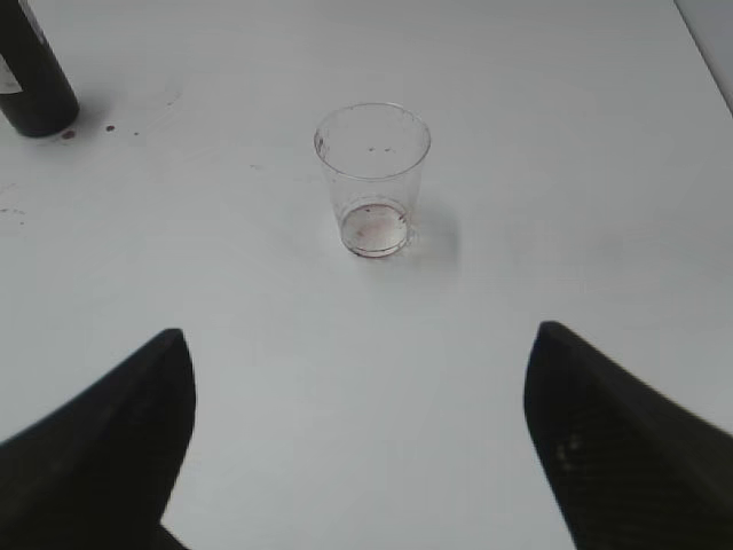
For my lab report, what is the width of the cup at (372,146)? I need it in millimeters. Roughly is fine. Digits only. 60
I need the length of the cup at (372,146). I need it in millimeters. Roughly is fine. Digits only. 101
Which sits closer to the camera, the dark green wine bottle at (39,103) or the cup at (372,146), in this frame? cup
